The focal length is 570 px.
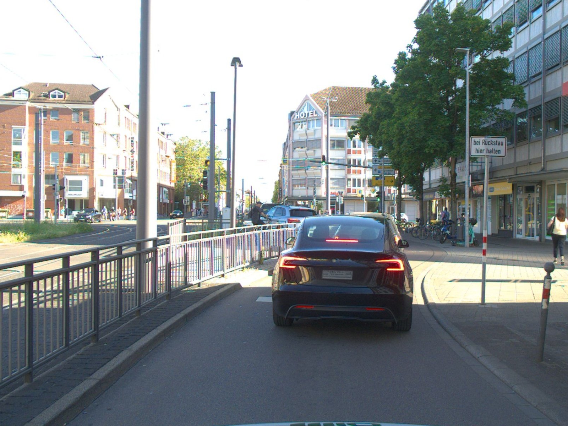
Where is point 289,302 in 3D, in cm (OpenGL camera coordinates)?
(7, -105, -701)

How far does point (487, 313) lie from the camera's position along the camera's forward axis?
335 inches

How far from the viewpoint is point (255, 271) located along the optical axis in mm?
12784

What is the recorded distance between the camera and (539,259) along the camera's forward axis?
1865 cm

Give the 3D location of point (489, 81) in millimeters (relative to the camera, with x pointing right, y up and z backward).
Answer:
(10010, 6098, -27540)

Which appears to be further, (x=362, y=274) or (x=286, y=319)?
(x=286, y=319)

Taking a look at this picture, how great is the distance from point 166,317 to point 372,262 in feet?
9.09

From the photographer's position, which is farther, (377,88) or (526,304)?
(377,88)

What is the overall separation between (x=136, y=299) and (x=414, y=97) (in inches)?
1063

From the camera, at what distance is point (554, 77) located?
2797 centimetres

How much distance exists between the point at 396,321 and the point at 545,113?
82.9 feet

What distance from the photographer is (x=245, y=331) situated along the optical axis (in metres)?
7.41

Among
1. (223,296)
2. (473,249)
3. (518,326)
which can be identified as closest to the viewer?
(518,326)

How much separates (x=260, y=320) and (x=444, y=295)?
3.93 metres

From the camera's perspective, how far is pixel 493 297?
10067mm

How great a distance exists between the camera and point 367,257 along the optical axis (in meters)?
6.77

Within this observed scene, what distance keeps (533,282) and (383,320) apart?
23.1ft

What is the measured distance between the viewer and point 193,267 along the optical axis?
32.4 feet

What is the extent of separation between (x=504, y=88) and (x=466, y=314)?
23144mm

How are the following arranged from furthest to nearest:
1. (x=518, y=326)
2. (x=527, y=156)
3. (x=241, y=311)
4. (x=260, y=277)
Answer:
(x=527, y=156) → (x=260, y=277) → (x=241, y=311) → (x=518, y=326)

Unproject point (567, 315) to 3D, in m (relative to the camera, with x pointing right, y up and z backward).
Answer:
(4.18, -1.43, -8.29)

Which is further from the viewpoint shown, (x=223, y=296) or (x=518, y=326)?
(x=223, y=296)

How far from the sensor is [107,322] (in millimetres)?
6508
